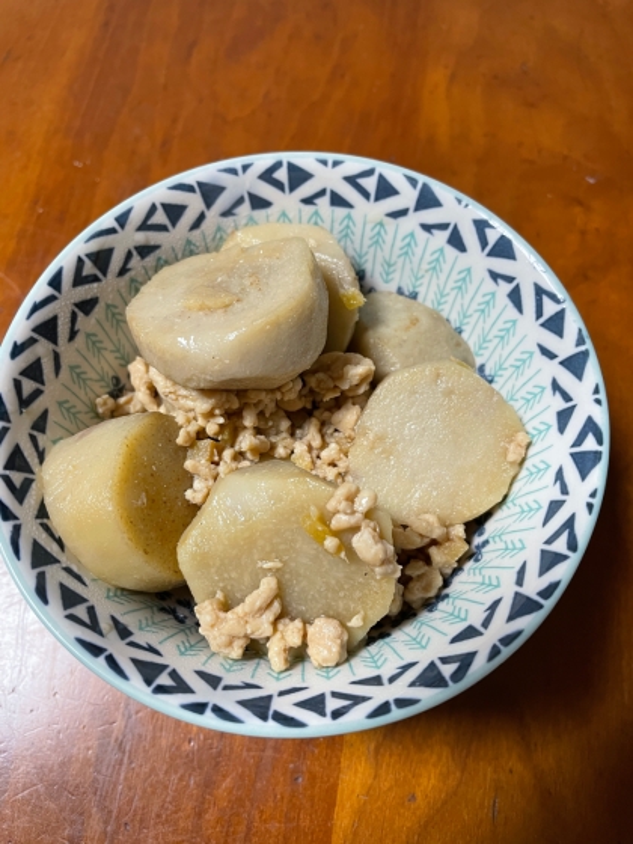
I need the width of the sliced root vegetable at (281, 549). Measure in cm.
4.9cm
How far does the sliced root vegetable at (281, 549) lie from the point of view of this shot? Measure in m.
0.221m
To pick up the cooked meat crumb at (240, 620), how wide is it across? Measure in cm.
1.2cm
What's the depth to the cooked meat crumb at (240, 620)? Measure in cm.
22.0cm
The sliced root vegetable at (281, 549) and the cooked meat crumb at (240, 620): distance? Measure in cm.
1.9cm
